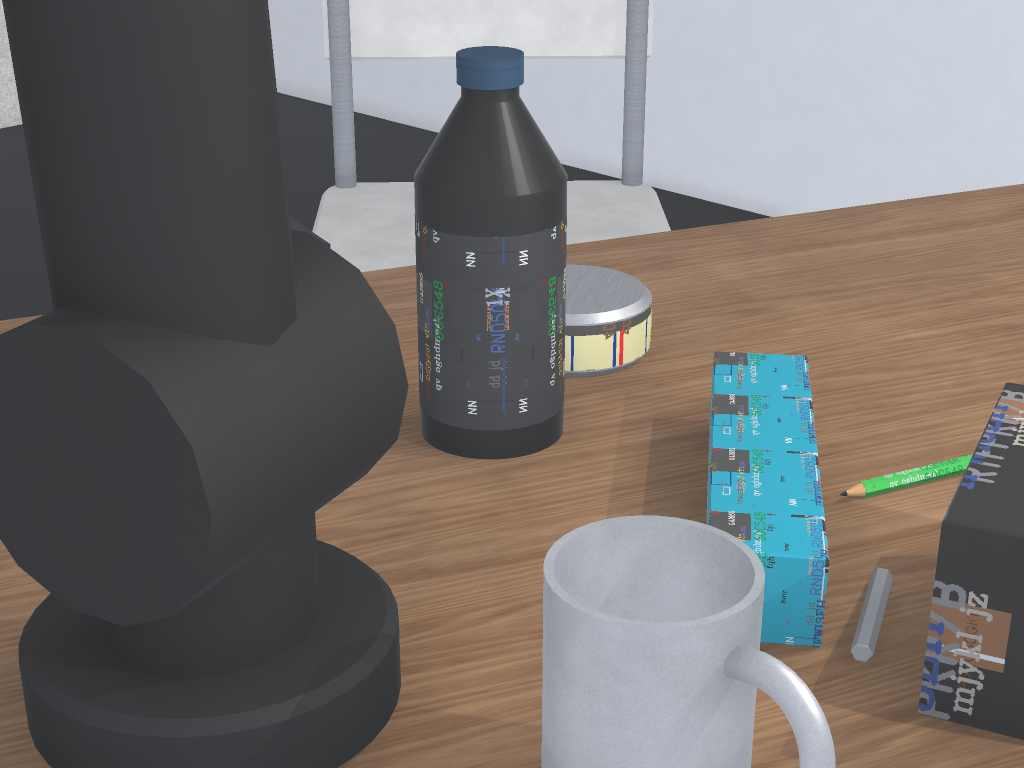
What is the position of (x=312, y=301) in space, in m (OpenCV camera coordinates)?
(-0.064, -0.027, 0.508)

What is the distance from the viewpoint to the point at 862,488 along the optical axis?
69.8 cm

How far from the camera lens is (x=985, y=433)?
1.913ft

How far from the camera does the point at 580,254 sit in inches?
39.59

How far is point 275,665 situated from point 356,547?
0.474 feet

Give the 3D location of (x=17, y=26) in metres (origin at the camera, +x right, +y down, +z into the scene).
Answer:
(-0.140, -0.101, 0.446)

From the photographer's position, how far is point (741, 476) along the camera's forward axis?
63.6 centimetres

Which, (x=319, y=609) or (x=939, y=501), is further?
(x=939, y=501)

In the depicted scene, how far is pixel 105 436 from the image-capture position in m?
0.462

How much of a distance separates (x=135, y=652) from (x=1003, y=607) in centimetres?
28.8

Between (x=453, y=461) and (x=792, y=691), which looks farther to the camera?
(x=453, y=461)

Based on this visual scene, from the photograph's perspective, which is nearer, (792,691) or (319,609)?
(792,691)

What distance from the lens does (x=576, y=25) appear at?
201.1 centimetres

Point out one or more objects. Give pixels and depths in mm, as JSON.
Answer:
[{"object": "pencil", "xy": [909, 477], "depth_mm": 708}]

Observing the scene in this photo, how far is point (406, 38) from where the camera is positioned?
6.597 feet

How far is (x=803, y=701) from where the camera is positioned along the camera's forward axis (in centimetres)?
43.8

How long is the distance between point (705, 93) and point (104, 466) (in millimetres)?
3150

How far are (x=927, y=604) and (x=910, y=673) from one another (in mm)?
51
